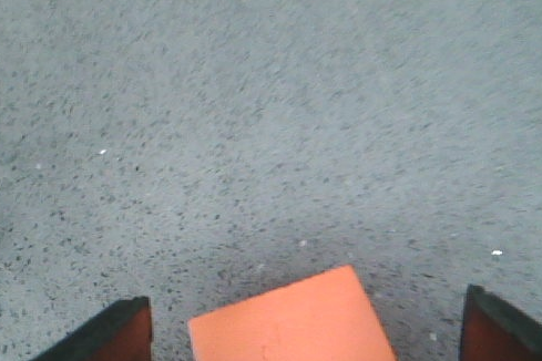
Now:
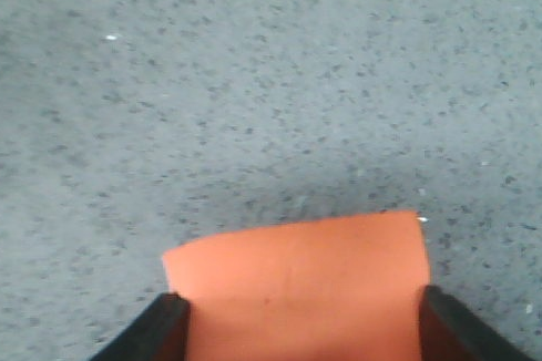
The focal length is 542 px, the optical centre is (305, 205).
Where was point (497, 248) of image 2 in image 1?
[407, 293]
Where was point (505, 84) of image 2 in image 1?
[403, 172]
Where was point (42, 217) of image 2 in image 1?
[57, 296]
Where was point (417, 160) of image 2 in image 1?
[344, 231]
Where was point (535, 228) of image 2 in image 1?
[433, 276]
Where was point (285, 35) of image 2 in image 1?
[238, 143]
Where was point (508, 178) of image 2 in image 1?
[410, 241]
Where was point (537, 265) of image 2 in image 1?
[436, 304]
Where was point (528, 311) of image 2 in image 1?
[433, 339]
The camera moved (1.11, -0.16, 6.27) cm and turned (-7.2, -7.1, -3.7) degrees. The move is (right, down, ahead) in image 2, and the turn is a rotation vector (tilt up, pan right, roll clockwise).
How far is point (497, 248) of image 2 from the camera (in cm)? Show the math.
Match in image 1: (407, 293)
Lens distortion: small
With the camera's turn undone = (407, 293) rotated by (7.2, 7.1, 3.7) degrees = (473, 234)
Shift in x = 473 - 497 = -24 px
Pixels from centre = 473 - 305 = 168 px
Depth = (focal length * move right - pixels from centre * move ahead) / shift = (542 * 1.11 - 168 * 6.27) / (-24) = (601.62 - 1053.36) / (-24) = -451.74 / (-24) = 18.8 cm
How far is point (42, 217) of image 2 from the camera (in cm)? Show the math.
Match in image 1: (57, 296)
Lens distortion: small
With the camera's turn undone = (57, 296) rotated by (7.2, 7.1, 3.7) degrees = (134, 211)
Shift in x = 134 - 42 = 92 px
Pixels from centre = 134 - 305 = -171 px
Depth = (focal length * move right - pixels from centre * move ahead) / shift = (542 * 1.11 - (-171) * 6.27) / 92 = (601.62 - (-1072.17)) / 92 = 1673.79 / 92 = 18.2 cm
